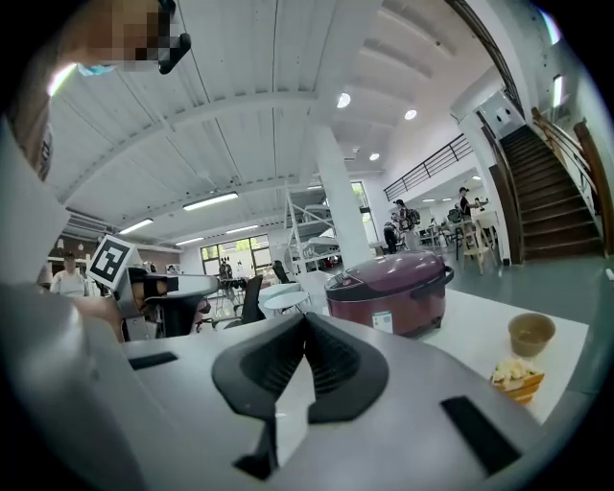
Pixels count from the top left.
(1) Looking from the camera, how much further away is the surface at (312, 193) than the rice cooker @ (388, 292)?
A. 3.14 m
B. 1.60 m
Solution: B
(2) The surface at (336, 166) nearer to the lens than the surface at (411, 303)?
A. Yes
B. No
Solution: B
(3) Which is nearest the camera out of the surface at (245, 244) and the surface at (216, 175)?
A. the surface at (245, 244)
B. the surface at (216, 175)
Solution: B
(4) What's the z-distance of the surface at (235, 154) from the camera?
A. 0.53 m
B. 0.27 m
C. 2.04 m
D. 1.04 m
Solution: C
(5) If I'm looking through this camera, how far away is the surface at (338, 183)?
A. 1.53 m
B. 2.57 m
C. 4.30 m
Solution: A
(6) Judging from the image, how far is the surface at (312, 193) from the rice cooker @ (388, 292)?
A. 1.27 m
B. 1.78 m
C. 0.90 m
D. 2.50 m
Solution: B
